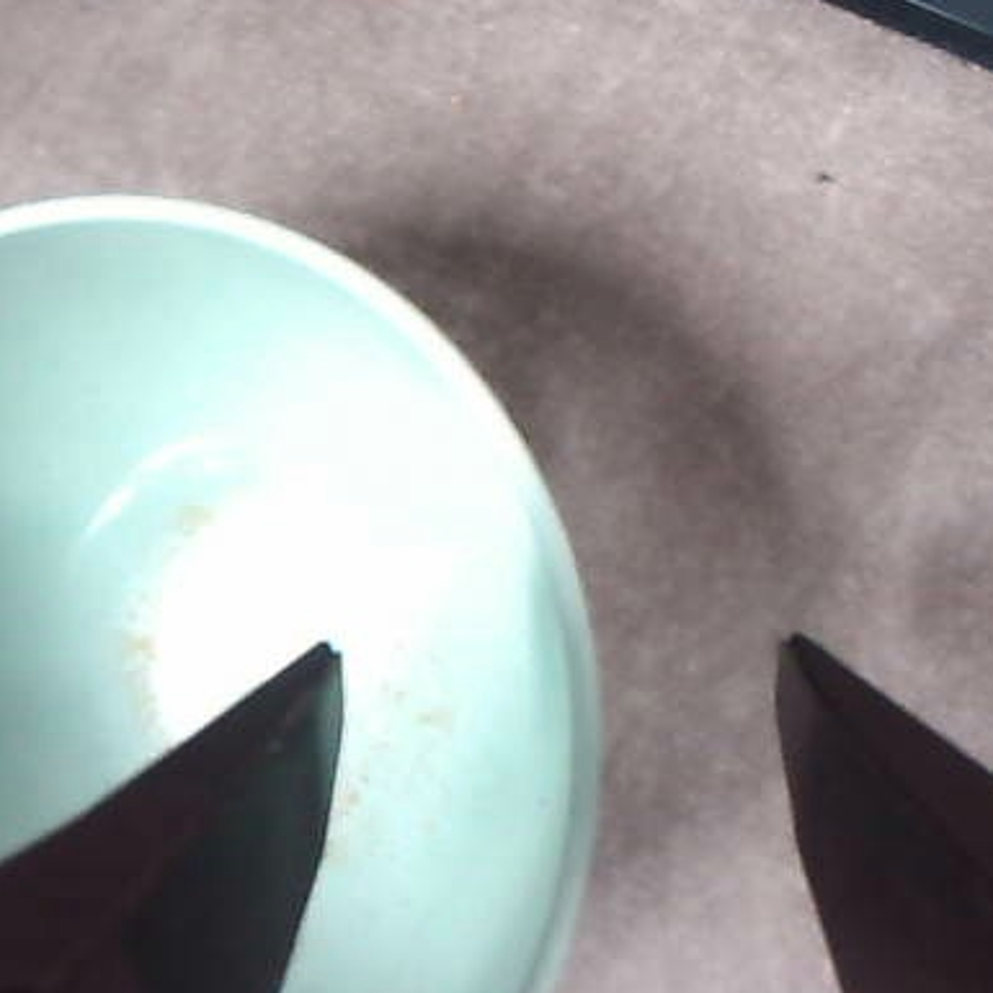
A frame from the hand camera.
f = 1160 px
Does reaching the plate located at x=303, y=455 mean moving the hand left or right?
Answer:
Left.
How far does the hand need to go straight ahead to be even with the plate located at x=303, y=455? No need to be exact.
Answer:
Roughly 55 mm.
